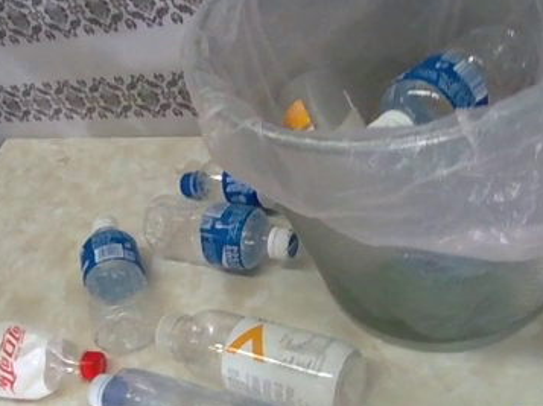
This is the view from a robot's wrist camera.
Operator: Identify the one closer to the camera: the spot at pixel column 326, row 338 or the spot at pixel column 63, row 47. Answer in a sentence.
Robot: Comparing the spot at pixel column 326, row 338 with the spot at pixel column 63, row 47, the nearer to the camera is the spot at pixel column 326, row 338.
Operator: dist the spot at pixel column 63, row 47 to the spot at pixel column 260, row 201 (centimetres)? Round it. Answer in a sentence.
Robot: Between the spot at pixel column 63, row 47 and the spot at pixel column 260, row 201, the distance is 32 centimetres.
Operator: What's the range from the camera to the spot at pixel column 215, row 400 (centimetres)? Round it. Answer in a sentence.
Robot: Relative to the camera, the spot at pixel column 215, row 400 sits at a depth of 49 centimetres.
Operator: What's the depth to the spot at pixel column 426, row 88 (centimetres)? Round it. Answer in a sentence.
Robot: Seen from the camera, the spot at pixel column 426, row 88 lies at a depth of 43 centimetres.
Operator: What's the camera depth reading for the spot at pixel column 387, row 221 (centimetres)? Round it. Answer in a sentence.
Robot: By my estimate, the spot at pixel column 387, row 221 is 32 centimetres from the camera.
